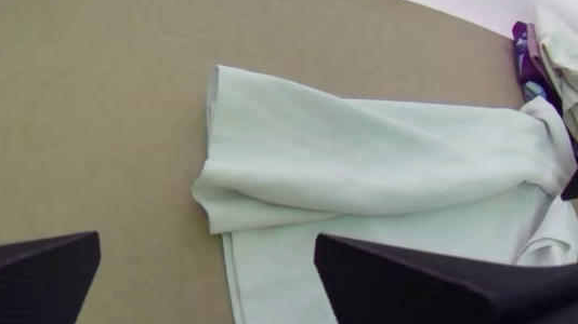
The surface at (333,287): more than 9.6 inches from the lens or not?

Nope

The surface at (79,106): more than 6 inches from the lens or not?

Yep

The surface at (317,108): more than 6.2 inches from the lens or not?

Yep

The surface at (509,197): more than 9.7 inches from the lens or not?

Yep

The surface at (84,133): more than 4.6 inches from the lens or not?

Yep

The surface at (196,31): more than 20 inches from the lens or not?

Nope

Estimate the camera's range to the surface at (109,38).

12.4 inches

